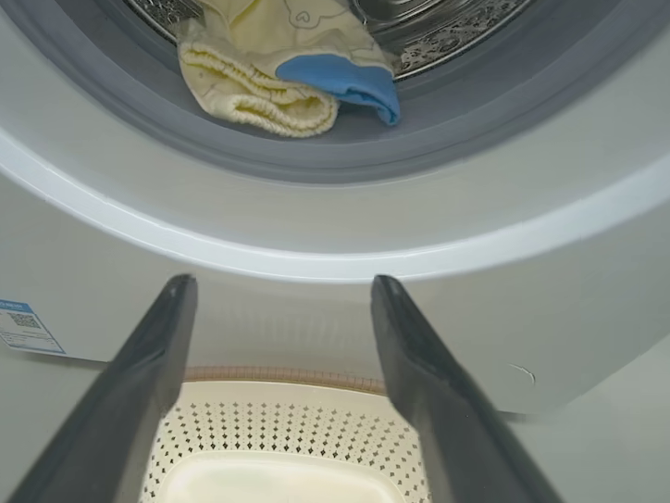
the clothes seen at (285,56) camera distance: 27.6 cm
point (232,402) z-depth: 38.1 cm
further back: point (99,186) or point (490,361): point (490,361)
